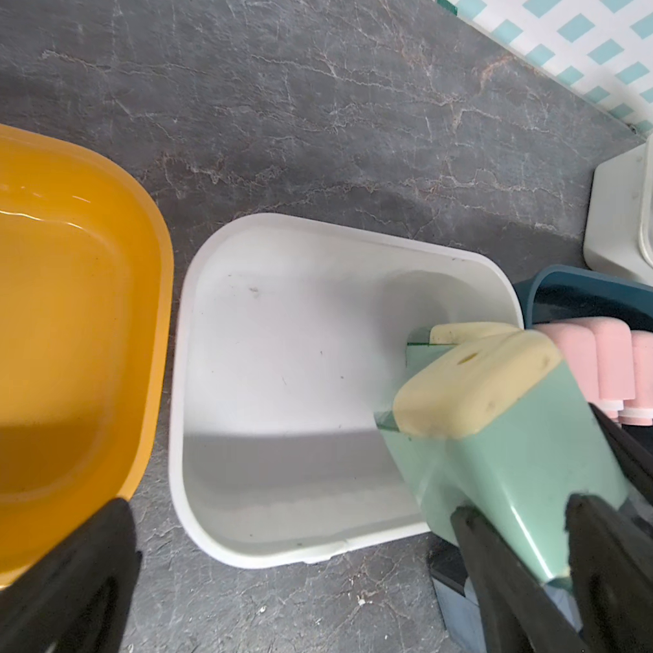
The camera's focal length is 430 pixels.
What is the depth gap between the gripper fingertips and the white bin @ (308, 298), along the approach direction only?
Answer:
205 mm
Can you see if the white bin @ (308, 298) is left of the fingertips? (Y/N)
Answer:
Y
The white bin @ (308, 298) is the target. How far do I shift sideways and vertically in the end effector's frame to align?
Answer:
left 26 mm; down 60 mm
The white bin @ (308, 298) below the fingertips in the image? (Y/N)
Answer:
N
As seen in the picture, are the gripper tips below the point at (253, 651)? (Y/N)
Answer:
N
